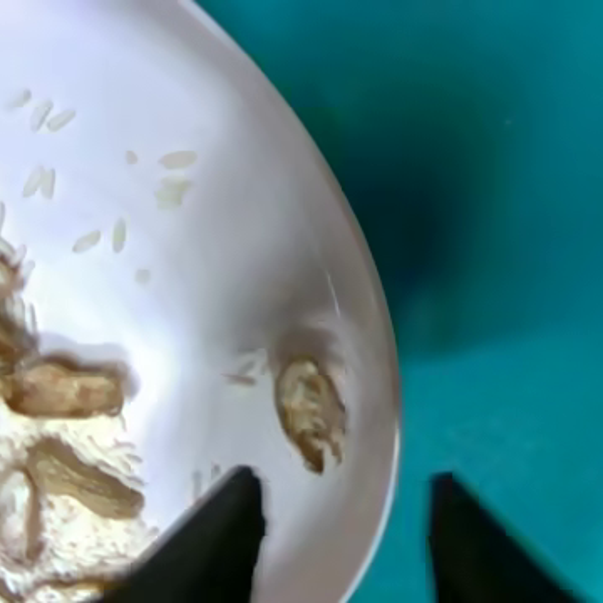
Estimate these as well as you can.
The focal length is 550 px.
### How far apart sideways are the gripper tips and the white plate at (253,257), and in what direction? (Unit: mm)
Left 17 millimetres

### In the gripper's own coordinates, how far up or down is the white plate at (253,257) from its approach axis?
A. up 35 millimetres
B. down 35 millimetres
A

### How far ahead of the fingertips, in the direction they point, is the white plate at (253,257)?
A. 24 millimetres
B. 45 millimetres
A

